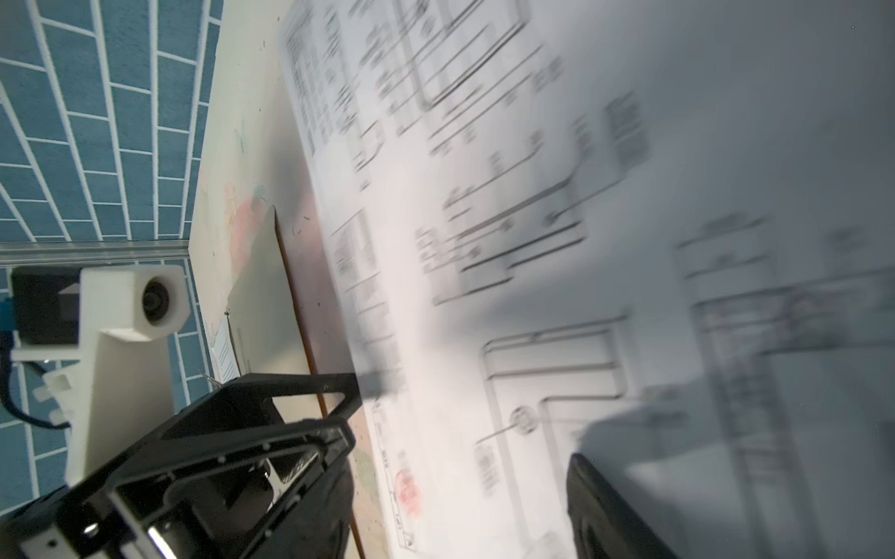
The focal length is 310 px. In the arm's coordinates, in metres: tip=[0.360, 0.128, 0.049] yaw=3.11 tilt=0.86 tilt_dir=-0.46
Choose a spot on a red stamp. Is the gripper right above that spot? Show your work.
Red stamp: pixel (407, 488)
Spot straight below the gripper: (507, 430)
Offset right in the image ≈ -0.066 m
Offset up in the image ≈ -0.061 m
Image right, in the arm's axes = (cos(yaw), sin(yaw)) = (cos(3.11), sin(3.11)) = (-1.000, 0.032)
Image up, in the arm's axes = (-sin(yaw), cos(yaw)) = (-0.032, -1.000)
Move = offset right × image right + offset up × image up = -0.066 × (-1.000, 0.032) + (-0.061) × (-0.032, -1.000) = (0.068, 0.059) m
Goal = tip + move = (0.360, 0.128) + (0.068, 0.059) = (0.428, 0.187) m
Length of the move = √(0.068² + 0.059²) = 0.090 m
Lined up (within 0.02 m)? 0.090 ≥ 0.02, so no
